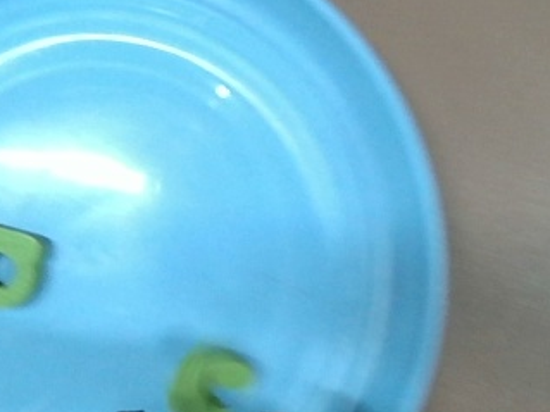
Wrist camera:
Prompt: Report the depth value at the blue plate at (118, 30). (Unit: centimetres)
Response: approx. 19.1 cm

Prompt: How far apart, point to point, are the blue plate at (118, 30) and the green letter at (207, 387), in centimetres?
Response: approx. 10.7 cm

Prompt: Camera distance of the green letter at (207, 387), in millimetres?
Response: approx. 196 mm

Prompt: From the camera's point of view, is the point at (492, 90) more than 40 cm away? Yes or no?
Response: no

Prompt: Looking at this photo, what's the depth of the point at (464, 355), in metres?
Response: approx. 0.208 m

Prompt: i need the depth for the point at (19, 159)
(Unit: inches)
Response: approx. 7.6 in

